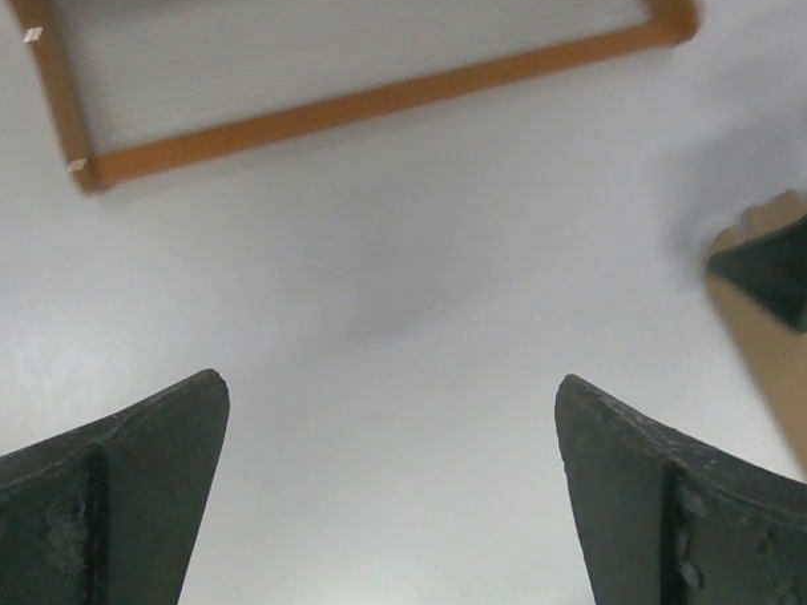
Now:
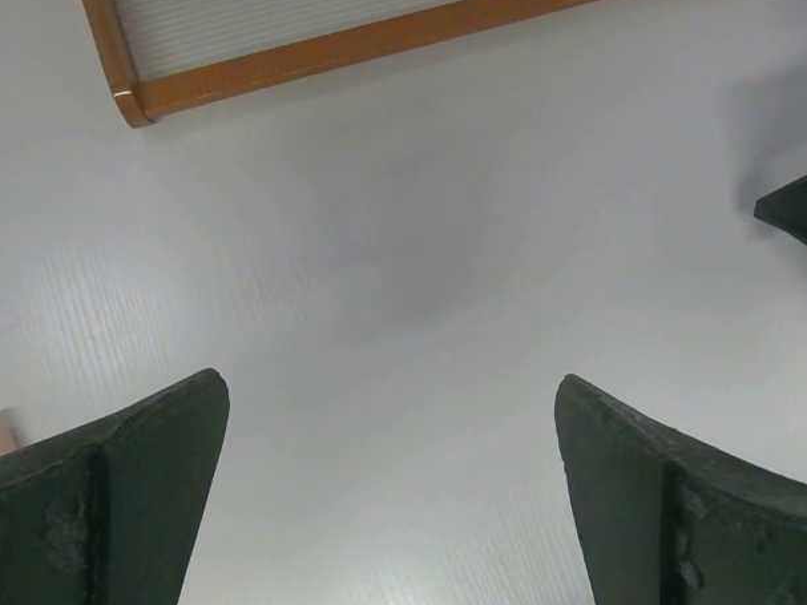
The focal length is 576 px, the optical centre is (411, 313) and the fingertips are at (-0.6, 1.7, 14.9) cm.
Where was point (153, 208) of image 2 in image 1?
[104, 267]
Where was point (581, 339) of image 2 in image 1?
[527, 366]
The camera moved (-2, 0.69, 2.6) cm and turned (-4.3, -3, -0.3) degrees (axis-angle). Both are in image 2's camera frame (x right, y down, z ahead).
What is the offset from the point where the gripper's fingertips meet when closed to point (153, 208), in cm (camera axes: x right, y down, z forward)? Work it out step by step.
In image 1: (104, 267)
Lens distortion: small, but there's too little parallax to triangulate reliably
Depth by eye ≈ 35.3 cm
Right of the camera ≈ -16.0 cm
Down from the camera ≈ -6.5 cm
From the fingertips = (right, down, depth) - fingertips = (-16.0, -6.5, 35.3) - (-0.6, 1.7, 14.9) = (-15.4, -8.2, 20.4) cm
Is that point where the fingertips would close? no
